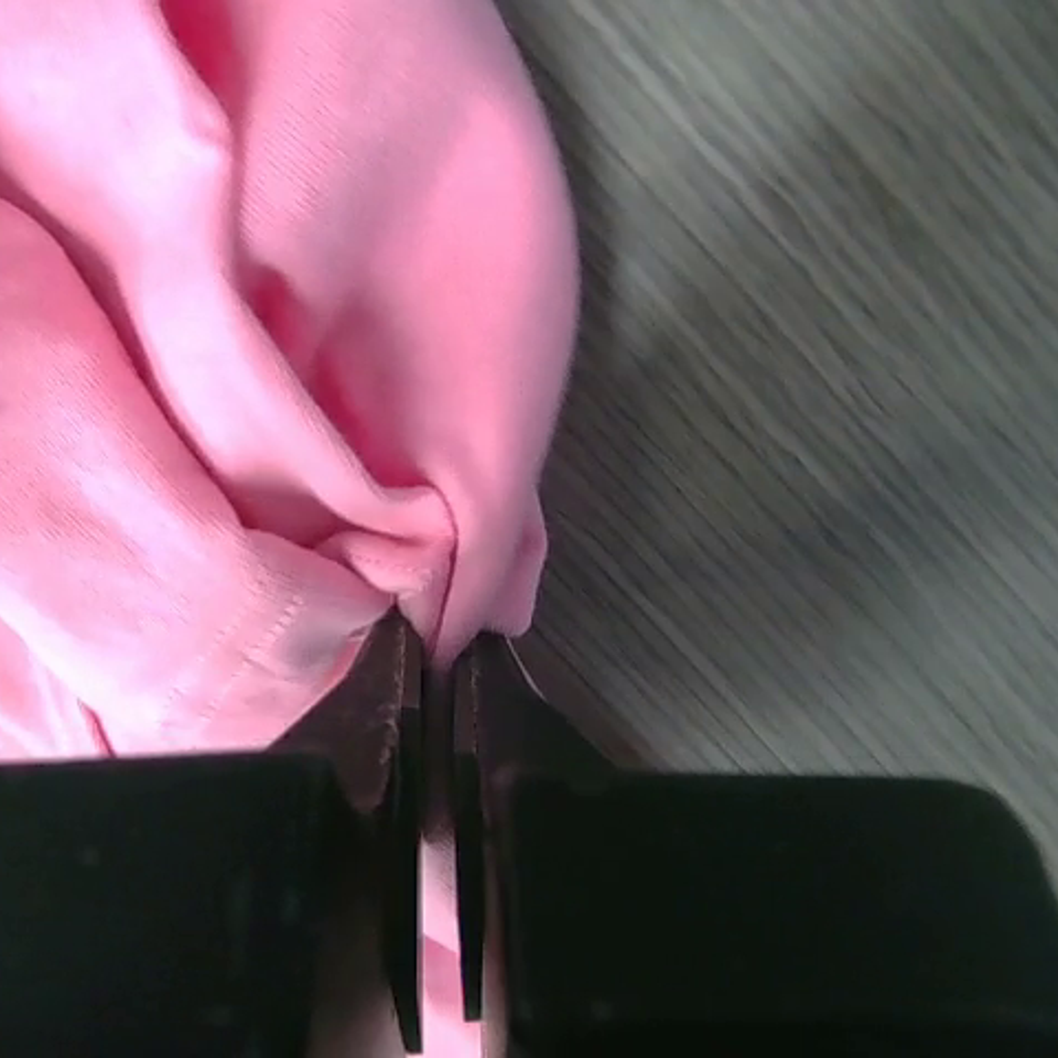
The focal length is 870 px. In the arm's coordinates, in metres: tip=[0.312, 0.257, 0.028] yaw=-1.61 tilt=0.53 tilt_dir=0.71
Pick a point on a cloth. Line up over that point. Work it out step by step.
Cloth: pixel (164, 309)
Going straight down, the gripper lands at: (465, 608)
Gap right in the picture ≈ -0.031 m
Gap up in the picture ≈ 0.058 m
Picture right, in the arm's axes = (cos(yaw), sin(yaw)) = (cos(-1.61), sin(-1.61)) = (-0.039, -0.999)
Picture up, in the arm's axes = (-sin(yaw), cos(yaw)) = (0.999, -0.039)
Move = gap right · picture right + gap up · picture up = -0.031 · (-0.039, -0.999) + 0.058 · (0.999, -0.039) = (0.059, 0.029) m
New position = tip + move = (0.312, 0.257) + (0.059, 0.029) = (0.371, 0.286) m
Distance to move = √(0.059² + 0.029²) = 0.066 m
Already lined up (within 0.02 m)? 0.066 ≥ 0.02, so no
